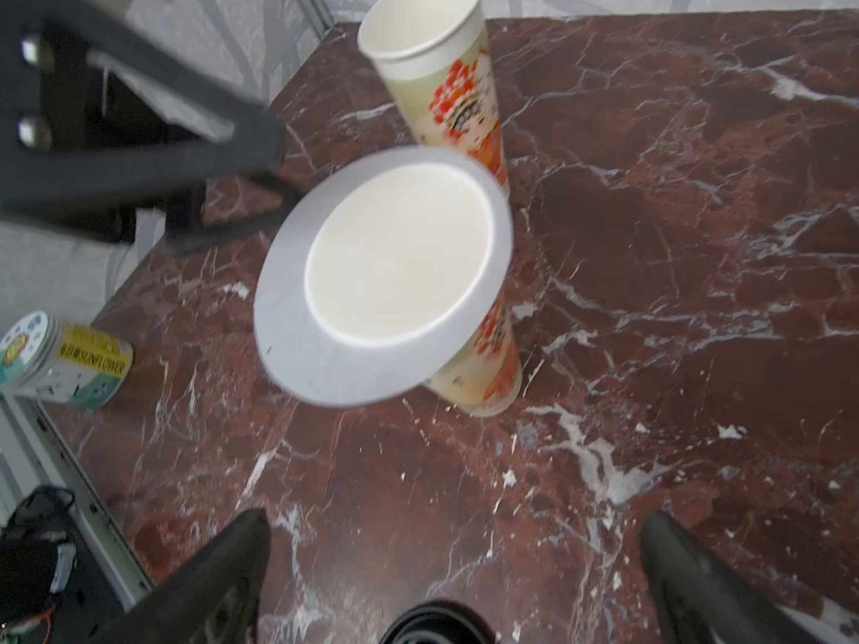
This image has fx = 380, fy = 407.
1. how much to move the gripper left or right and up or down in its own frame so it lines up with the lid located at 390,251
left by 2.8 cm / up by 3.6 cm
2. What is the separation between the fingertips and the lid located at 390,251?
~10.5 cm
